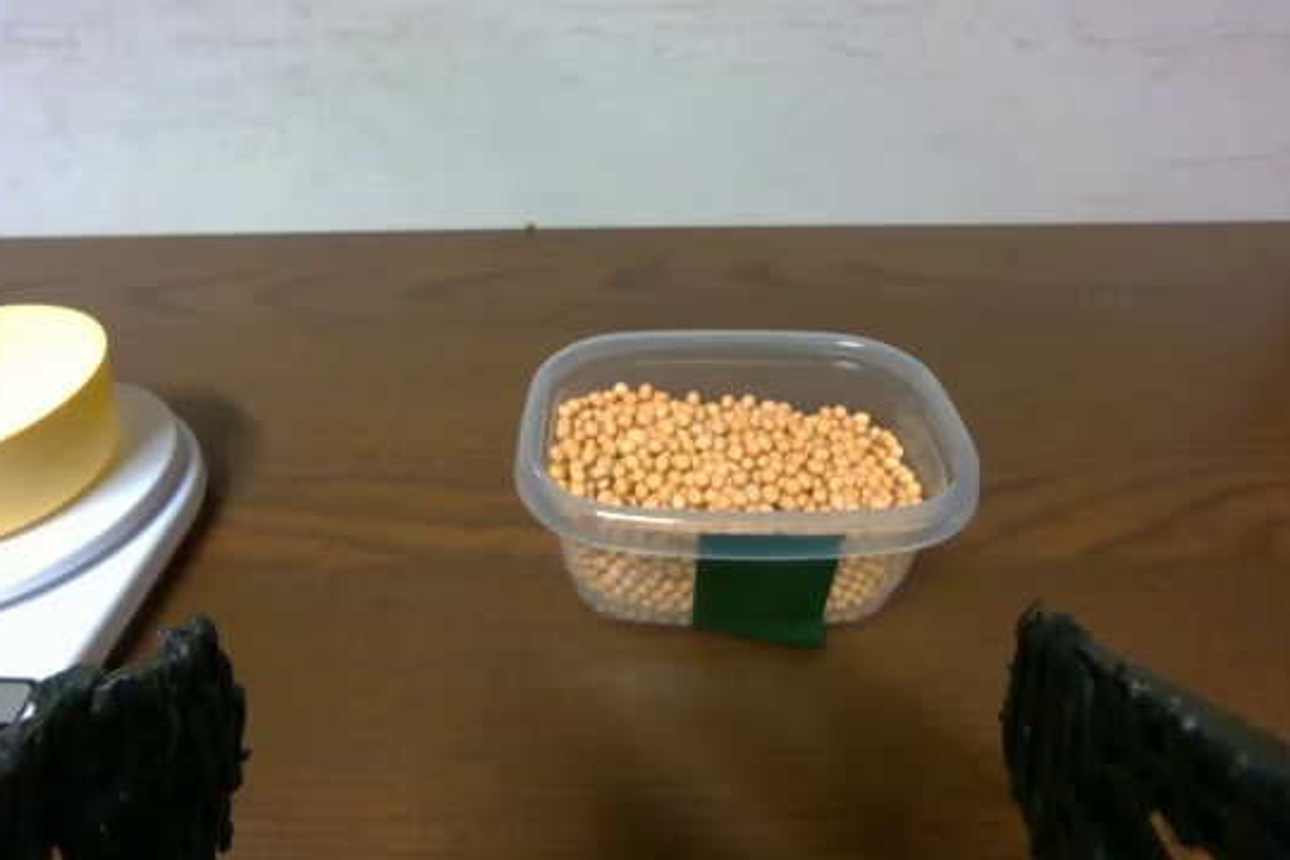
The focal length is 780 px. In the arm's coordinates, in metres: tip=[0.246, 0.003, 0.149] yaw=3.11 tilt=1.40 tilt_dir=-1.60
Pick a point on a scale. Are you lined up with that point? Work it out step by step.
Scale: at (13, 607)
Spot straight below the gripper: below the image
Gap right in the image ~ -0.226 m
Gap up in the image ~ 0.137 m
Image right, in the arm's axes = (cos(yaw), sin(yaw)) = (cos(3.11), sin(3.11)) = (-1.000, 0.032)
Image up, in the arm's axes = (-sin(yaw), cos(yaw)) = (-0.032, -1.000)
Move = gap right * image right + gap up * image up = -0.226 * (-1.000, 0.032) + 0.137 * (-0.032, -1.000) = (0.222, -0.144) m
New position = tip + move = (0.246, 0.003) + (0.222, -0.144) = (0.468, -0.141) m
Distance to move = sqrt(0.222**2 + (-0.144)**2) = 0.265 m
Lined up (within 0.02 m)? 0.265 >= 0.02, so no
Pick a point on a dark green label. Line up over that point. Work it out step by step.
Dark green label: at (763, 596)
Spot straight below the gripper: below the image
Gap right in the image ~ 0.050 m
Gap up in the image ~ 0.135 m
Image right, in the arm's axes = (cos(yaw), sin(yaw)) = (cos(3.11), sin(3.11)) = (-1.000, 0.032)
Image up, in the arm's axes = (-sin(yaw), cos(yaw)) = (-0.032, -1.000)
Move = gap right * image right + gap up * image up = 0.050 * (-1.000, 0.032) + 0.135 * (-0.032, -1.000) = (-0.054, -0.133) m
New position = tip + move = (0.246, 0.003) + (-0.054, -0.133) = (0.192, -0.130) m
Distance to move = sqrt((-0.054)**2 + (-0.133)**2) = 0.144 m
Lined up before moving (within 0.02 m)? 0.144 >= 0.02, so no
